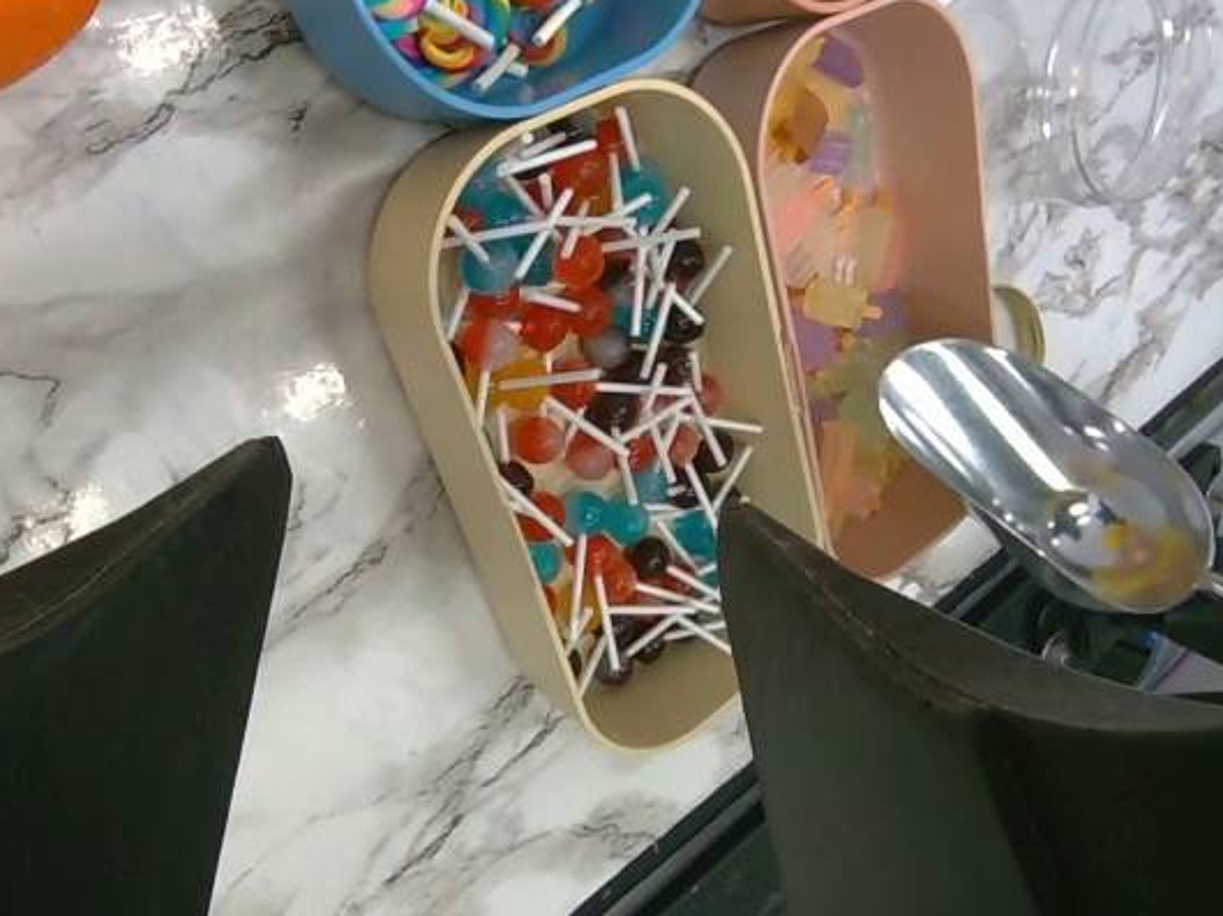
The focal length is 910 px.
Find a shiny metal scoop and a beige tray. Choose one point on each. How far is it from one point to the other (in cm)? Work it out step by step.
Shiny metal scoop: pixel (1094, 504), depth ≈ 28.4 cm
Beige tray: pixel (691, 686), depth ≈ 29.3 cm
Gap across the image ≈ 14.0 cm
Depth gap = 29.3 - 28.4 = 0.9 cm
Total distance = sqrt(gap across the image^2 + depth gap^2) = sqrt(14.0^2 + 0.9^2) = 14.0 cm
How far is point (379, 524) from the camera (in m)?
0.254
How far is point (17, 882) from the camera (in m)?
0.074
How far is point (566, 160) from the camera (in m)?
0.236
